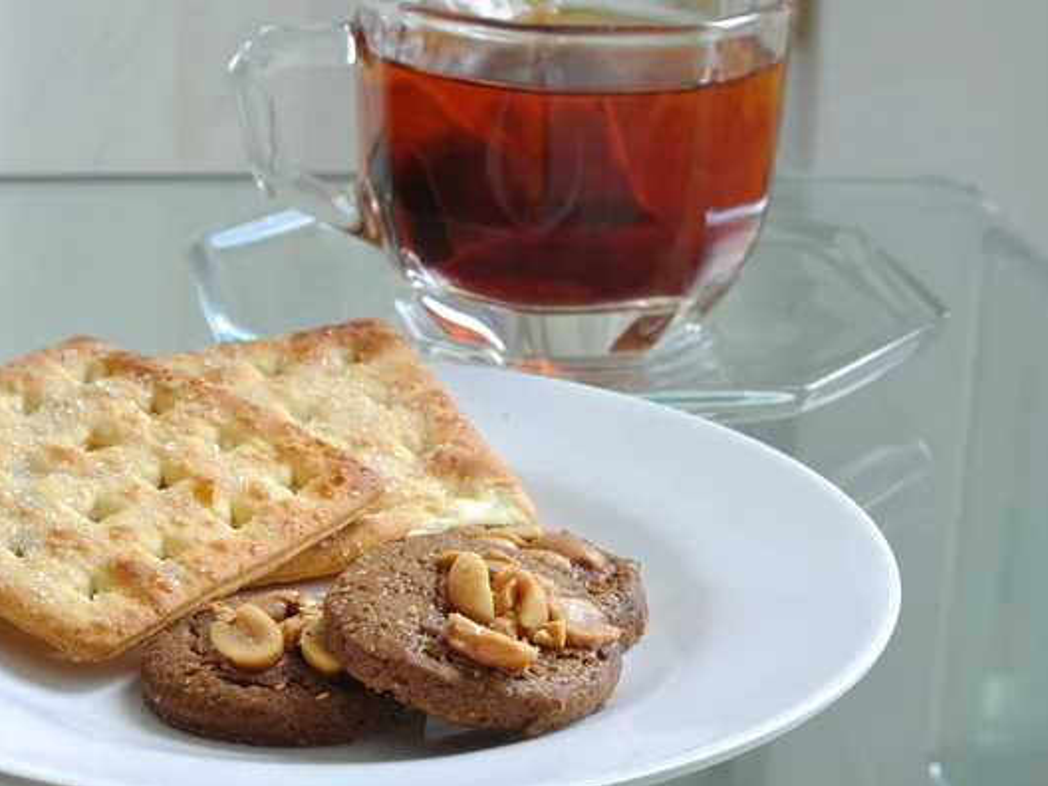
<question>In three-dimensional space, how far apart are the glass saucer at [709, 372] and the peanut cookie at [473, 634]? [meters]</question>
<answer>Approx. 0.149 meters</answer>
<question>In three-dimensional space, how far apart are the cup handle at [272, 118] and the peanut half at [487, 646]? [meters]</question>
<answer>Approx. 0.178 meters</answer>
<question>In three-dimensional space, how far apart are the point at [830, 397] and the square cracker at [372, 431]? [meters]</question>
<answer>Approx. 0.099 meters</answer>
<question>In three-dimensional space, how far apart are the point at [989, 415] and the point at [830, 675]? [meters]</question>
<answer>Approx. 0.141 meters</answer>
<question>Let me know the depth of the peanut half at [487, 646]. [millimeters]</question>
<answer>Approx. 375 millimeters</answer>
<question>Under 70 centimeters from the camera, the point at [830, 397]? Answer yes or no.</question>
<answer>Yes</answer>
